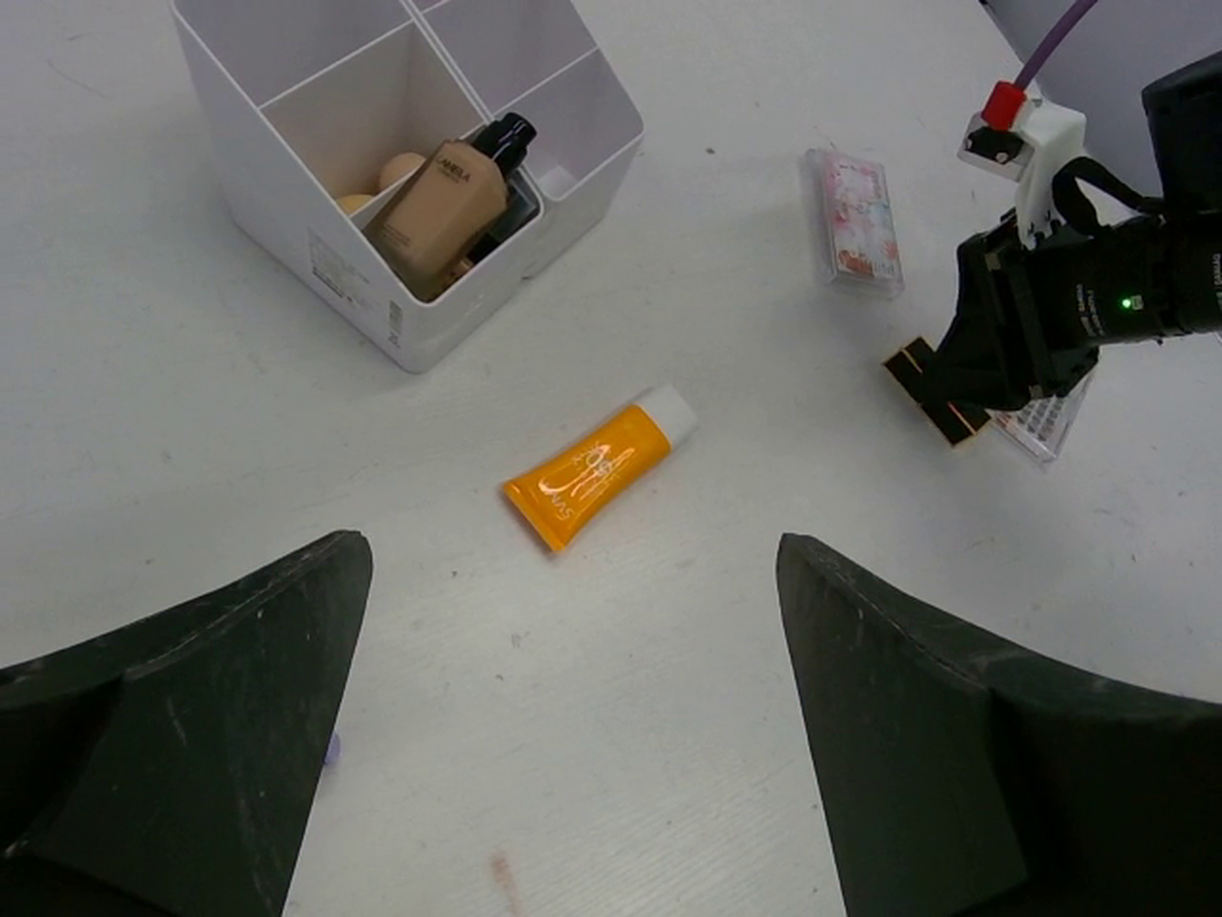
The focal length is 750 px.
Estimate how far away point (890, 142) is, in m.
0.60
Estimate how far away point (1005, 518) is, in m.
0.49
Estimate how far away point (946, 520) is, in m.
0.47
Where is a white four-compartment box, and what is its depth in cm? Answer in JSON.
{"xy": [413, 289], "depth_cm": 35.5}
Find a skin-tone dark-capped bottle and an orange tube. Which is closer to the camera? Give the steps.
Skin-tone dark-capped bottle: pixel (443, 193), depth ≈ 34.2 cm
Orange tube: pixel (596, 465), depth ≈ 40.0 cm
Compare the depths: 34.2 < 40.0
Closer: skin-tone dark-capped bottle
